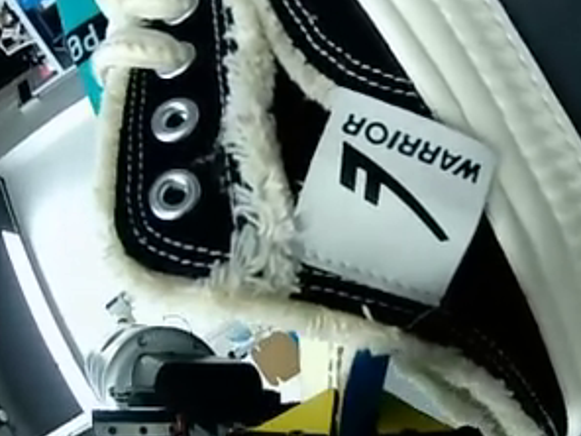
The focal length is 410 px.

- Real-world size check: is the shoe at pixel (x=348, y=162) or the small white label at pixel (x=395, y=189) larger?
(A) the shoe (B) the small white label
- A
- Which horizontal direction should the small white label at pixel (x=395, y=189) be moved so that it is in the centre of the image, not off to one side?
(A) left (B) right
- A
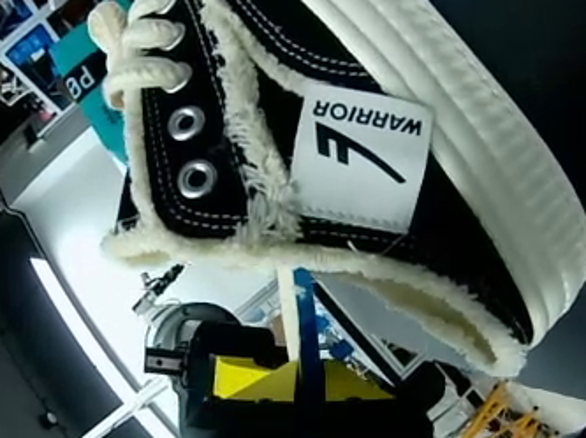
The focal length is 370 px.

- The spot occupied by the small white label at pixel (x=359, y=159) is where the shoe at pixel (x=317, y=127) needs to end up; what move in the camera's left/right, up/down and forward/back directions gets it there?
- right: 11 millimeters / down: 8 millimeters / back: 1 millimeter
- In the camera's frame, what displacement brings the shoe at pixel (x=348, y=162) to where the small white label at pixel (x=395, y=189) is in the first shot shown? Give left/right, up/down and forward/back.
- right: 9 millimeters / down: 5 millimeters / back: 0 millimeters
